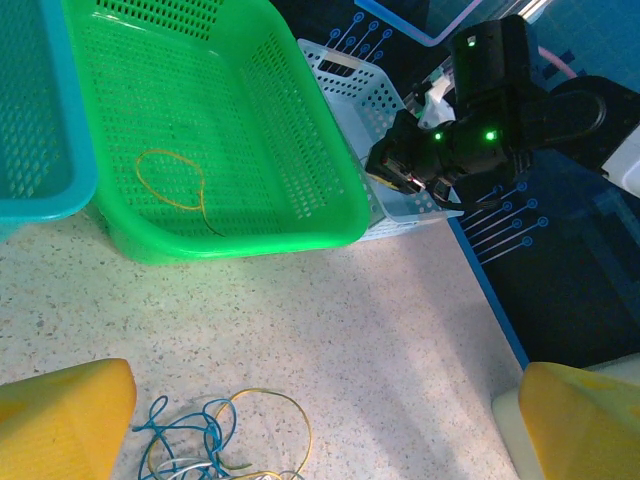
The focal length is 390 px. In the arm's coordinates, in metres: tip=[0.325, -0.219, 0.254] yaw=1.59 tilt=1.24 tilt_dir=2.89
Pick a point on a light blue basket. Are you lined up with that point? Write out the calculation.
Light blue basket: at (47, 160)
Spot straight below the gripper: below the picture
Offset right in the picture ≈ -0.100 m
Offset up in the picture ≈ 0.158 m
Picture right, in the arm's axes = (cos(yaw), sin(yaw)) = (cos(1.59), sin(1.59)) = (-0.019, 1.000)
Picture up, in the arm's axes = (-sin(yaw), cos(yaw)) = (-1.000, -0.019)
Move = offset right × picture right + offset up × picture up = -0.100 × (-0.019, 1.000) + 0.158 × (-1.000, -0.019) = (-0.156, -0.103) m
Target = tip + move = (0.325, -0.219) + (-0.156, -0.103) = (0.169, -0.322) m
Distance to move = √((-0.156)² + (-0.103)²) = 0.187 m
Lined up (within 0.02 m)? 0.187 ≥ 0.02, so no
